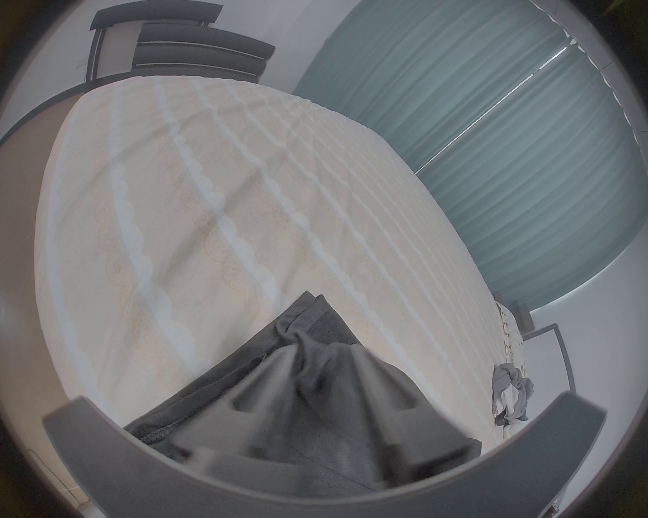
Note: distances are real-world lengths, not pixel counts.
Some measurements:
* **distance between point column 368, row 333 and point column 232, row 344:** 135 millimetres
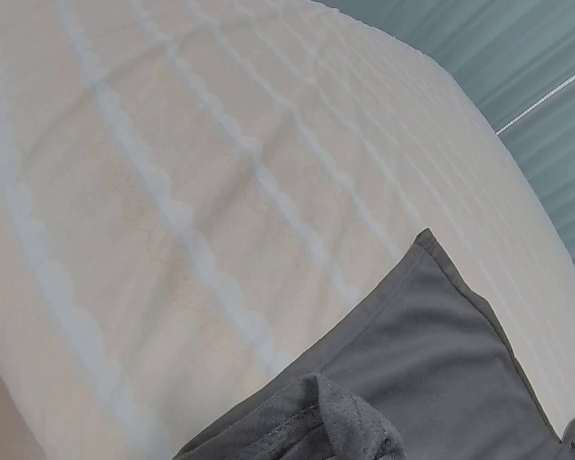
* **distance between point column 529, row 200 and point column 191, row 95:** 1010 millimetres
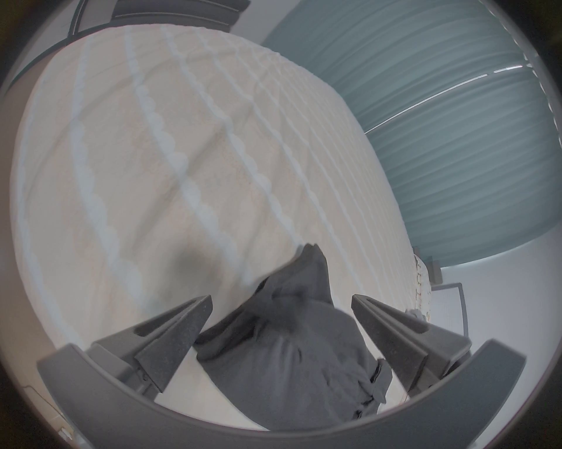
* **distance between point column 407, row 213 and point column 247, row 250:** 1666 millimetres
